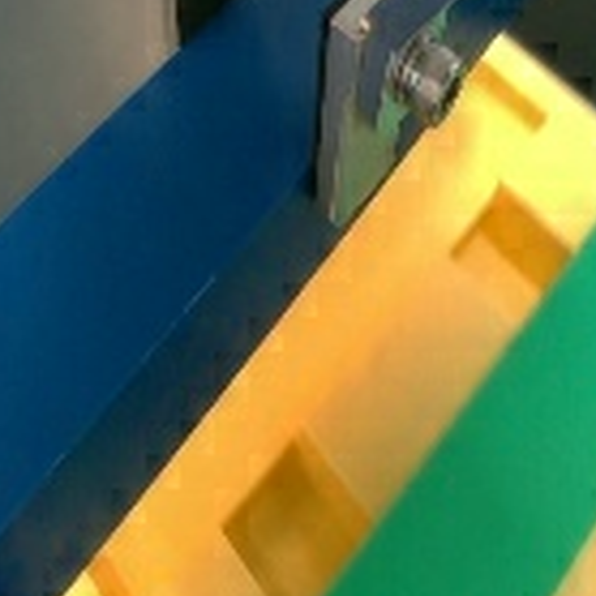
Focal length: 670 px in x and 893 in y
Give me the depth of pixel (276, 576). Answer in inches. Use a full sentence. The camera sees pixel (276, 576) at a depth of 8.2 inches.
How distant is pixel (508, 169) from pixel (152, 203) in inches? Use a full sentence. From pixel (152, 203) to pixel (508, 169) it is 6.5 inches.
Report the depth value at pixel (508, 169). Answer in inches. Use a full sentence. Relative to the camera, pixel (508, 169) sits at a depth of 9.9 inches.
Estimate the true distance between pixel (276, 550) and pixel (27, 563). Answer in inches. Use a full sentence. The distance of pixel (276, 550) from pixel (27, 563) is about 4.5 inches.
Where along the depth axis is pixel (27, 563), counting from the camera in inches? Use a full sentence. Seen from the camera, pixel (27, 563) lies at a depth of 4.3 inches.
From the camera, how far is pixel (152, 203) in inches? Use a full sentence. Seen from the camera, pixel (152, 203) lies at a depth of 4.9 inches.
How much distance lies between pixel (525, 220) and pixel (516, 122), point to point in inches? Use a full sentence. The estimated distance from pixel (516, 122) to pixel (525, 220) is 1.4 inches.
